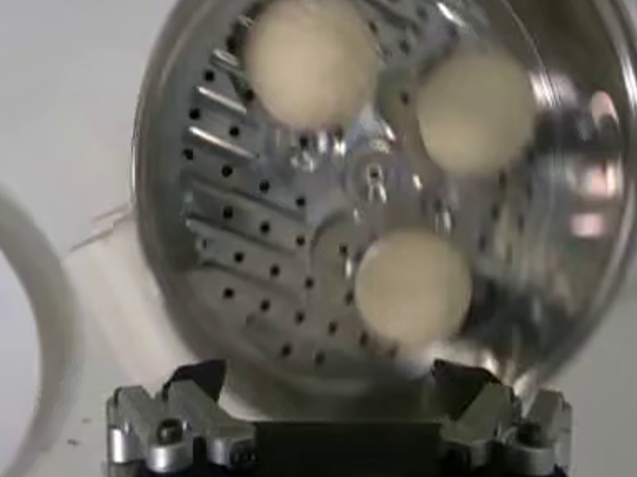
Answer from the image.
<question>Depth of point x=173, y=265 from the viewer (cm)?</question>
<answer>~32.8 centimeters</answer>
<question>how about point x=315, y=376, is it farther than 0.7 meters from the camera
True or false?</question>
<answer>false</answer>
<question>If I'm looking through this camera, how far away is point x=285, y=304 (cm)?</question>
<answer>~35.4 centimeters</answer>
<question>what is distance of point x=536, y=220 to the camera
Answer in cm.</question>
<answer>~38.7 centimeters</answer>
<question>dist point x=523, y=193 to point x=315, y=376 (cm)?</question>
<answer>~18.9 centimeters</answer>
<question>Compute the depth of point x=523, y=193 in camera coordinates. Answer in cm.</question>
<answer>~38.2 centimeters</answer>
